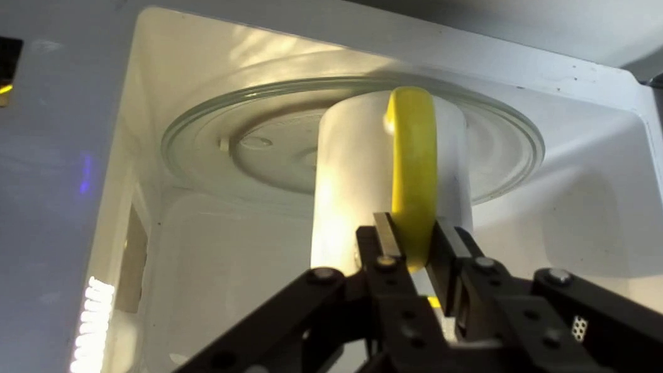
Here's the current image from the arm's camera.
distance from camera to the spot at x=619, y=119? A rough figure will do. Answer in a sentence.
From the look of it, the spot at x=619, y=119 is 27 centimeters from the camera.
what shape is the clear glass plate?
round, like a disc
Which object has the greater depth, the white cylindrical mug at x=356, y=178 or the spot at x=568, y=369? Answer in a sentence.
Comparing the spot at x=568, y=369 and the white cylindrical mug at x=356, y=178, the more distant object is the white cylindrical mug at x=356, y=178.
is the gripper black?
yes, it's black
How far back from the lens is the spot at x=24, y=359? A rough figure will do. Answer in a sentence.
The camera depth at the spot at x=24, y=359 is 13 centimeters.
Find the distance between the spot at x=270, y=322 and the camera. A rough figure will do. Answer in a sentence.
From where the picture was taken, the spot at x=270, y=322 is about 10 centimeters away.
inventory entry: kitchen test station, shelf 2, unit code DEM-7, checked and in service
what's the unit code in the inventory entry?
the unit code is DEM-7.
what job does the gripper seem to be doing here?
moving a mug in or out of a microwave
